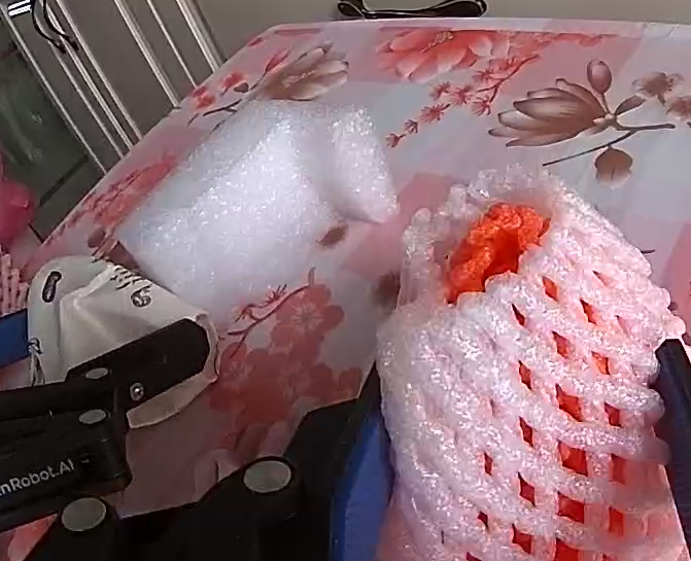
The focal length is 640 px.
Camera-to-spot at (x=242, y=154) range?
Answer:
Approximately 0.229 m
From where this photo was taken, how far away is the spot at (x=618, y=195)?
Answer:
Approximately 0.204 m
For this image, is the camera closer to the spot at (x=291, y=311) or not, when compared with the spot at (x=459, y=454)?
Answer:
No
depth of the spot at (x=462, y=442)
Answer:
Approximately 0.101 m
